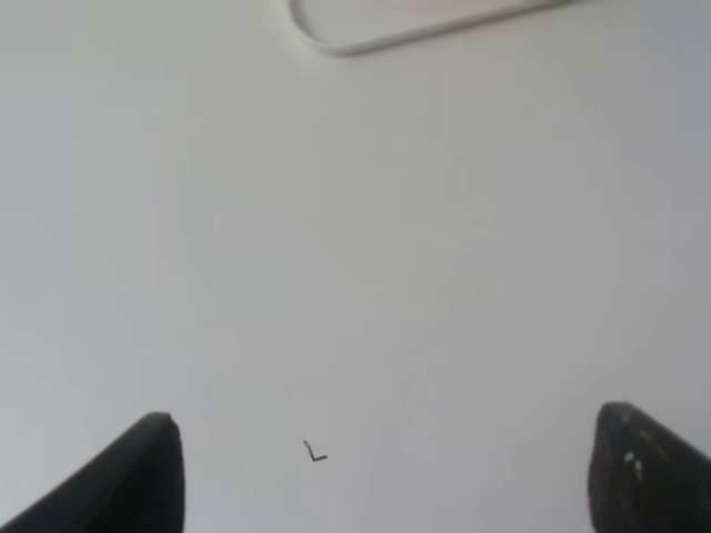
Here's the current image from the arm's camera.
From where the picture was taken, the spot at column 346, row 393 is about 14.8 inches away.
The spot at column 194, row 211 lies at a distance from the spot at column 583, row 174 of about 9.9 inches.
In camera coordinates, the spot at column 524, row 159 has a depth of 17.7 inches.
The actual distance between the spot at column 346, row 393 and the spot at column 109, row 318 is close to 5.7 inches.
The range from the camera to the spot at column 194, row 211 is 16.7 inches.
In this image, the depth of the spot at column 109, row 318 is roughly 15.5 inches.
